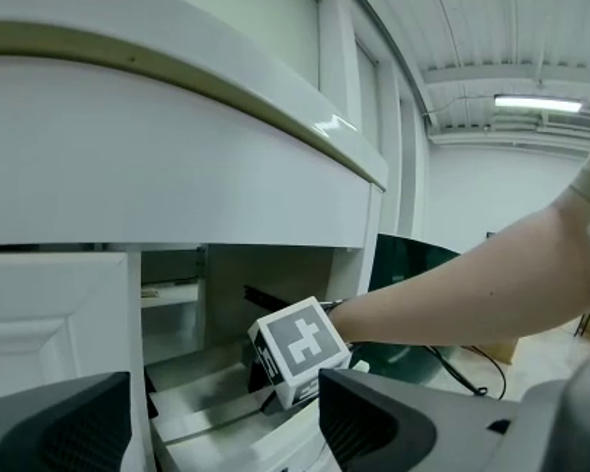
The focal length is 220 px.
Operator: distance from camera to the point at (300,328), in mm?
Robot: 180 millimeters
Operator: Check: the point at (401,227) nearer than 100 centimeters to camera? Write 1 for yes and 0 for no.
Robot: 0
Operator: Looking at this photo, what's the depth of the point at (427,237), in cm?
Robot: 332.9 centimeters
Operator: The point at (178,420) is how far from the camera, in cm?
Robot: 21.3 centimeters
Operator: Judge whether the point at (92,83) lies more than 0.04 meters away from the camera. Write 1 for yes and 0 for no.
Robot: 1
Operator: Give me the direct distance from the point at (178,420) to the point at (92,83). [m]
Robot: 0.373 meters
